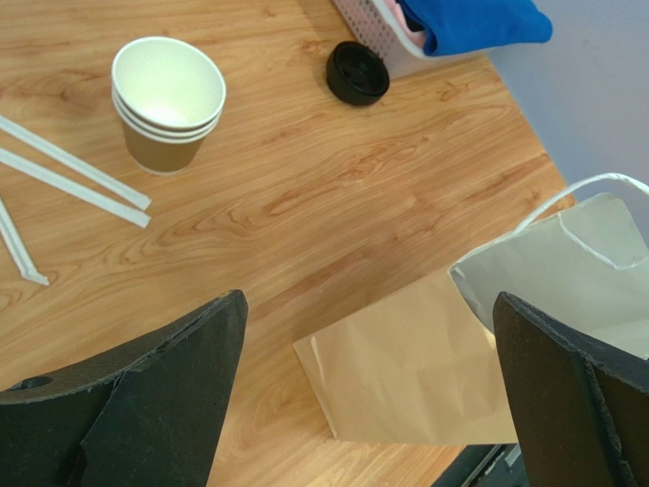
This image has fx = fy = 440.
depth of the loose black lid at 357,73 Around 0.610 meters
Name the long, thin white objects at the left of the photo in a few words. Paper-wrapped straws
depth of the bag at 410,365 Around 0.307 meters
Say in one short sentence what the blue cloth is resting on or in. The blue cloth is hanging over the edge of a basket.
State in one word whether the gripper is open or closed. Open
